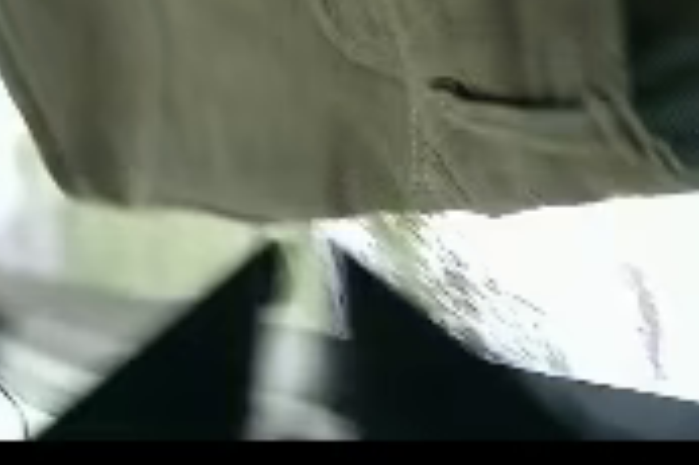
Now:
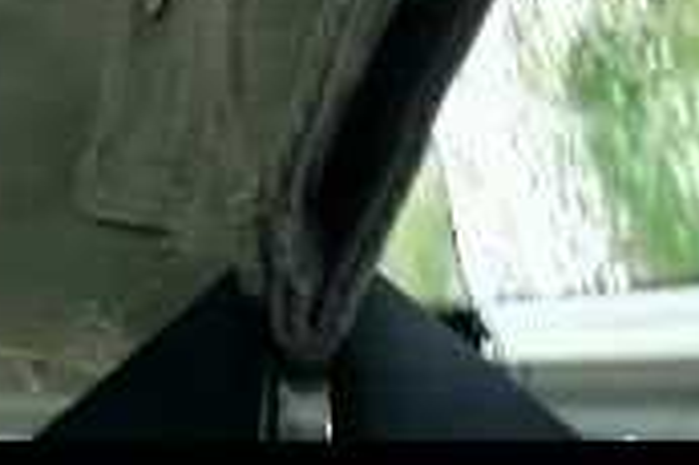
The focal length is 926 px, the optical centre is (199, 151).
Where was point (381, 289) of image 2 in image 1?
on the gripper
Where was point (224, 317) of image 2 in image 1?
on the gripper
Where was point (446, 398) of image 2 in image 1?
on the gripper
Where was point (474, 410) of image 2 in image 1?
on the gripper
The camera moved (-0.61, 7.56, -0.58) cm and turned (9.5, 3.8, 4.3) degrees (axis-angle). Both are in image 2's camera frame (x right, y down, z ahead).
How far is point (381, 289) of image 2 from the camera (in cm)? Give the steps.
Same point in image 1: it moves with the camera, so can't triangulate
Depth by eye ≈ 14.0 cm
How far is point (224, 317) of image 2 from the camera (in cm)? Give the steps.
Same point in image 1: it moves with the camera, so can't triangulate
Depth by eye ≈ 13.0 cm
